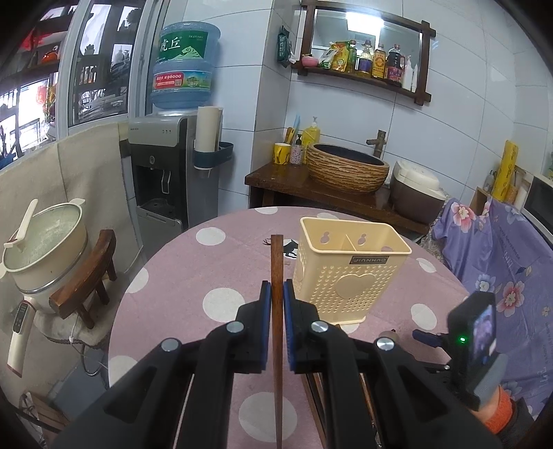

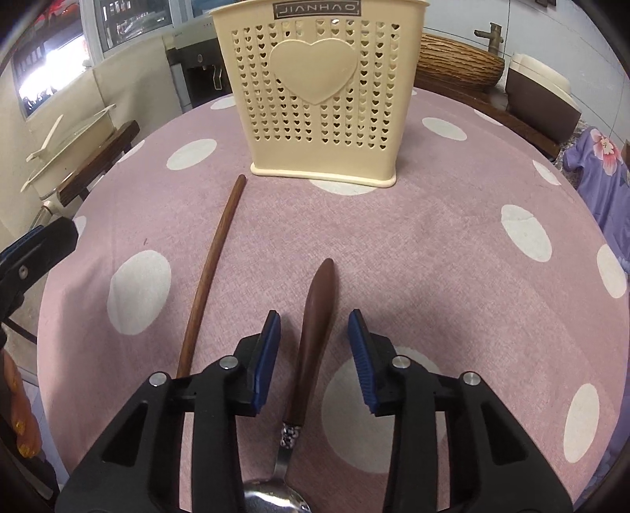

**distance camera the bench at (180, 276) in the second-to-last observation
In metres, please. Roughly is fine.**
0.36m.

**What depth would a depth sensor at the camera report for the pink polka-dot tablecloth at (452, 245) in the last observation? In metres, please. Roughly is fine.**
0.16m.

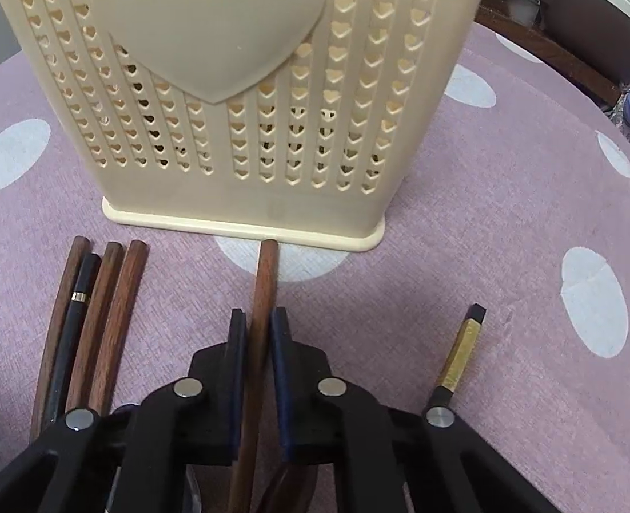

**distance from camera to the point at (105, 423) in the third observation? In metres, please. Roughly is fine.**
0.06m.

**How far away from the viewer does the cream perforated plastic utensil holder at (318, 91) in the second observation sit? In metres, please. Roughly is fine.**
0.14m.

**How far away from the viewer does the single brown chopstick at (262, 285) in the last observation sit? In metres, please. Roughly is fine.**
0.14m.

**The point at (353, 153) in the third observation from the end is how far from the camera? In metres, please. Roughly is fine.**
1.00m.

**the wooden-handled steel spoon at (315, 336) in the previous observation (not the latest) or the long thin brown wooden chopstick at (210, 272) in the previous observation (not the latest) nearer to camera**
The wooden-handled steel spoon.

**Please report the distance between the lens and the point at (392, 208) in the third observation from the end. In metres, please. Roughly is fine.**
0.77m.

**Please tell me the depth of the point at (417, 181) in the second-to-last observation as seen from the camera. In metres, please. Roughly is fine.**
0.20m.

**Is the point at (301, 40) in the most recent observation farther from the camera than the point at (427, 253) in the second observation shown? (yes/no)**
No.

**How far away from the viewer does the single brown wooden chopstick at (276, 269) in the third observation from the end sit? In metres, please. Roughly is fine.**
0.12m.

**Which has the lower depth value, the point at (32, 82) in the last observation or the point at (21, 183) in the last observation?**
The point at (21, 183) in the last observation.

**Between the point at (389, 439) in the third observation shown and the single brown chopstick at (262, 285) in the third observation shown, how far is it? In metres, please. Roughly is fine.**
0.08m.

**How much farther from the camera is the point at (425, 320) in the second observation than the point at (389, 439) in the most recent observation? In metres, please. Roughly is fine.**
0.06m.

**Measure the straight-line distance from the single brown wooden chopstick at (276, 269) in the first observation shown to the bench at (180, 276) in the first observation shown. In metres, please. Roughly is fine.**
0.30m.

